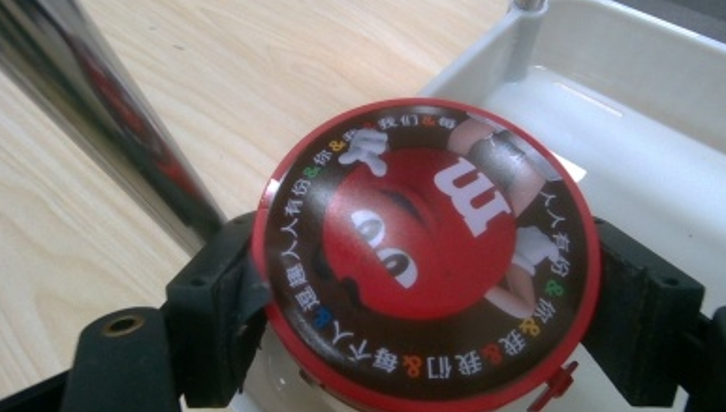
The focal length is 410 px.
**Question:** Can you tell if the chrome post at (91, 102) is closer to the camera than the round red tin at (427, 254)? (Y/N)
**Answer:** Y

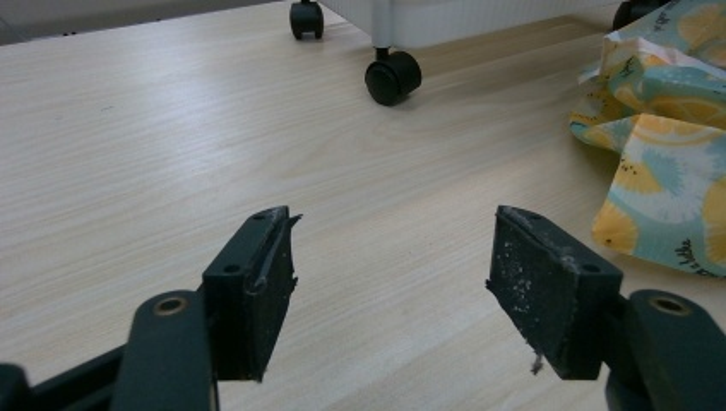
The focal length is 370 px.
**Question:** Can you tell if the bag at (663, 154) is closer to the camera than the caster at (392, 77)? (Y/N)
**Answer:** Y

